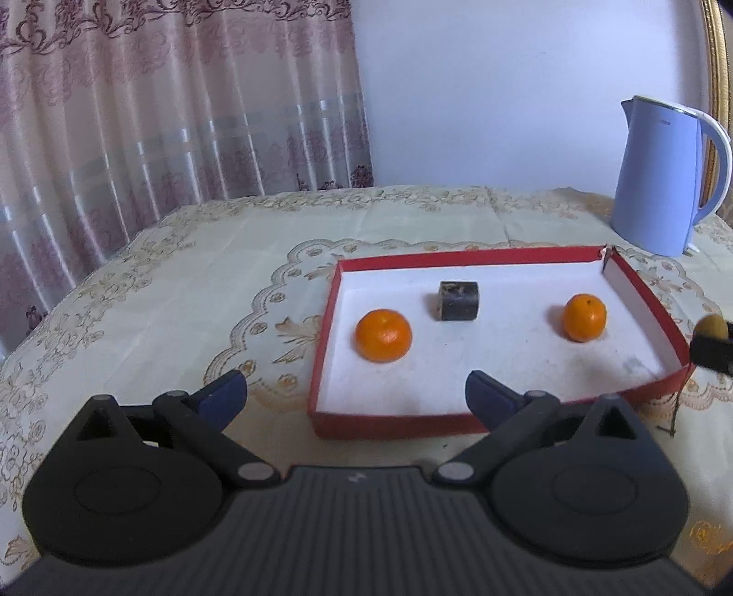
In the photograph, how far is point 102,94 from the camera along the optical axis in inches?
20.92

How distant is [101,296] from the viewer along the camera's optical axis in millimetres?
411

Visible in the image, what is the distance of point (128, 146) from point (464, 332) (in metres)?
0.88

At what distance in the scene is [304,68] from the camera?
3.257 ft

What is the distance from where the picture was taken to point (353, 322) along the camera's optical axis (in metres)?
0.31

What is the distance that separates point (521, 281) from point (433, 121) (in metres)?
0.96

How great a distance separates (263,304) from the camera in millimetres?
356

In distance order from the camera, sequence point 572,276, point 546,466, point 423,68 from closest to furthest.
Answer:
point 546,466 < point 572,276 < point 423,68

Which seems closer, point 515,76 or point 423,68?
point 515,76

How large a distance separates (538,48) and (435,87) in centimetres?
39.8

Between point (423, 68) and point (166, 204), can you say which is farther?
point (423, 68)

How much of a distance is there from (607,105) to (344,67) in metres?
0.95

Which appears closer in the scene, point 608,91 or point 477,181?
point 608,91

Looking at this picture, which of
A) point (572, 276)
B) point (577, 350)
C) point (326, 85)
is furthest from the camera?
point (326, 85)

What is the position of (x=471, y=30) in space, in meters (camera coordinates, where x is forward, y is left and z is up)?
(0.827, -0.376, 0.845)

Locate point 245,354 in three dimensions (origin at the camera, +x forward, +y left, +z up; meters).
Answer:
(0.295, 0.100, -0.059)

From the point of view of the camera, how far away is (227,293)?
1.256ft

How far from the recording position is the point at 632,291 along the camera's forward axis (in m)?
0.27

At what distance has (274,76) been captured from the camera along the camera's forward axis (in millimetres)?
892

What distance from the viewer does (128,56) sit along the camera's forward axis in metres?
0.57

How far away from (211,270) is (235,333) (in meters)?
0.15

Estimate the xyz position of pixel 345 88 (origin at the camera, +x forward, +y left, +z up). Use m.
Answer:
(1.143, 0.040, 0.765)

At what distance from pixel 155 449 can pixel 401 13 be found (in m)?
1.32
